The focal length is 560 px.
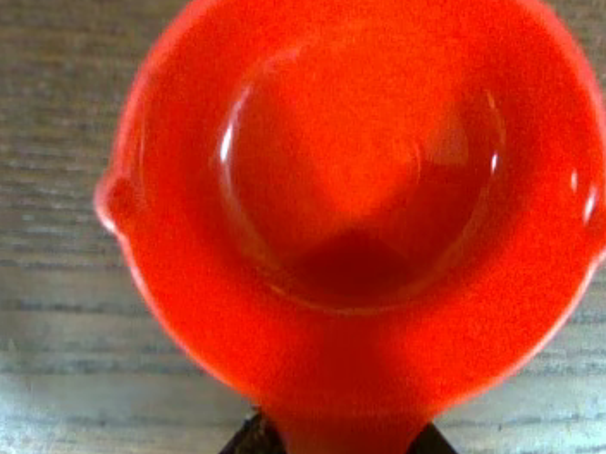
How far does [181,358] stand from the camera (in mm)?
101

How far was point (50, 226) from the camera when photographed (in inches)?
3.90

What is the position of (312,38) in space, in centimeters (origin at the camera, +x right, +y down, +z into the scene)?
(0.2, -2.9, 8.7)

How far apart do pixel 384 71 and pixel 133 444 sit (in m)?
0.08

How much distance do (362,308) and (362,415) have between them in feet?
0.07

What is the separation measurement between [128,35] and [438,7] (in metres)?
0.05

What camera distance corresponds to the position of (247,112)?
91mm

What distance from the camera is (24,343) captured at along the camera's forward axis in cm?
10.2

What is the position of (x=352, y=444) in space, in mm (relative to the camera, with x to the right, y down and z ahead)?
(7, 30, 77)

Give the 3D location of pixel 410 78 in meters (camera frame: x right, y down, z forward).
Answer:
(0.017, -0.023, 0.088)

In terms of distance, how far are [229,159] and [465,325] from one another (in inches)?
1.79

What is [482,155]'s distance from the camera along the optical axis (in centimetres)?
8.9

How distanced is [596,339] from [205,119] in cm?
7.7

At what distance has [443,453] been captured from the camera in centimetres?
7.6

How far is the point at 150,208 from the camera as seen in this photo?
0.08 metres

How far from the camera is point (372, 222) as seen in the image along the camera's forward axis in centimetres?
9.2

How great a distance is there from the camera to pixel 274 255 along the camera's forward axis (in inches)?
3.70

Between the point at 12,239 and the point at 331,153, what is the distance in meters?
0.06
